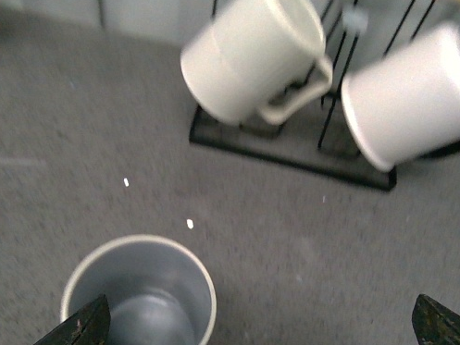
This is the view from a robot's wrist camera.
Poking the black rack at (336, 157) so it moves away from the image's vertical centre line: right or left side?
left
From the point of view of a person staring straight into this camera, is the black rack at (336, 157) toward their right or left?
left
